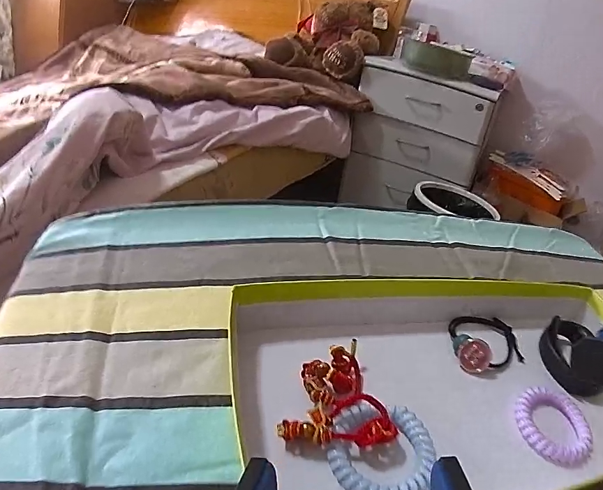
Of the two, pixel (35, 148) and the pink charm seen at (477, 347), which is closest to the camera?
Options: pixel (35, 148) | the pink charm seen at (477, 347)
Answer:
the pink charm seen at (477, 347)
Of the two, the green-rimmed white tray seen at (411, 290) and the striped cloth seen at (104, 372), which is closest to the camera?
Options: the striped cloth | the green-rimmed white tray
Answer:
the striped cloth
Of the two, pixel (435, 397) and pixel (396, 174), which is closest to the camera?
Options: pixel (396, 174) | pixel (435, 397)
Answer:
pixel (435, 397)
Of the two, pixel (338, 247) and the white nightstand seen at (425, 135), which is closest to the camera?
Options: pixel (338, 247) | the white nightstand seen at (425, 135)
Answer:
pixel (338, 247)
Of the two, pixel (250, 155) and pixel (127, 57), which is closest to the camera?
Options: pixel (250, 155) | pixel (127, 57)
Answer:
pixel (250, 155)
How far away from the viewer does pixel (599, 209) sit?
Options: 74.4 cm | 259.4 cm | 138.9 cm | 484.4 cm
Answer:
138.9 cm
Distance from the white nightstand seen at (425, 135) to the green-rimmed white tray seen at (411, 290)?
Options: 104.3 cm | 68.9 cm
Answer:
104.3 cm
